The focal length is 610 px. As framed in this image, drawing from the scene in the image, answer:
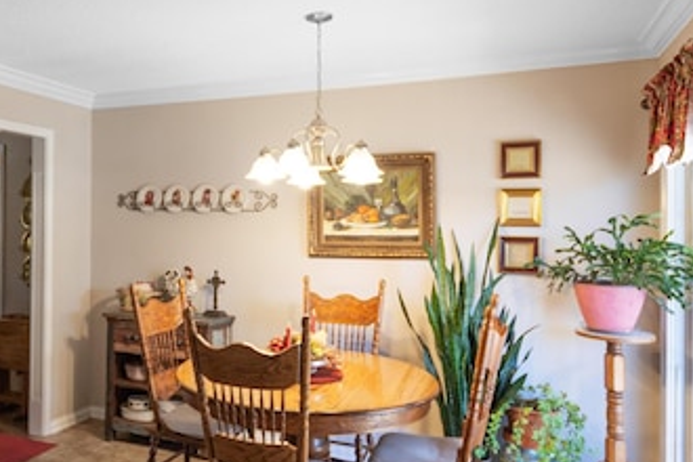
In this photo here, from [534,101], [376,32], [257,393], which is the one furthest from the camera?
[534,101]

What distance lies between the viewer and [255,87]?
3.93m

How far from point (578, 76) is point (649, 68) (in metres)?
0.31

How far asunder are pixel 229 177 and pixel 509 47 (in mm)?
1831

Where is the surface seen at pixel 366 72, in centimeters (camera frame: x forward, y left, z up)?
(374, -9, 95)

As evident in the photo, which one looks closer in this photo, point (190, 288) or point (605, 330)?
point (605, 330)

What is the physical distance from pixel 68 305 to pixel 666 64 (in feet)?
12.3

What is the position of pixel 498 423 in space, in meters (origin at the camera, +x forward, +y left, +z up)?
(3.26, -0.72, -0.95)

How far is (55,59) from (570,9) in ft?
8.56

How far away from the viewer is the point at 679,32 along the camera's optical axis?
299cm

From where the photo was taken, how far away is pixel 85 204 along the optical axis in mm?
4229

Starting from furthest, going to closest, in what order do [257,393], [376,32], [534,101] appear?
[534,101] > [376,32] > [257,393]

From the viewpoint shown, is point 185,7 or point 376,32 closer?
point 185,7

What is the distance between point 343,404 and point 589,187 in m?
1.95

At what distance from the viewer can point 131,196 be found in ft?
13.8

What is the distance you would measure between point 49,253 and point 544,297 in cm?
304

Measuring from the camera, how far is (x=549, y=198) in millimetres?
3565

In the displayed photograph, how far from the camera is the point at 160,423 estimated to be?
9.21ft

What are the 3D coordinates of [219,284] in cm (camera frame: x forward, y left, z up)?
(400, 86, -36)

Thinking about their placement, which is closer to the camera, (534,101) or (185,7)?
(185,7)

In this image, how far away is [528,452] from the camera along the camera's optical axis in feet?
10.6

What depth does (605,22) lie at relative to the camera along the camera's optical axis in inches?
119

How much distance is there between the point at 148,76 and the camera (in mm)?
3694
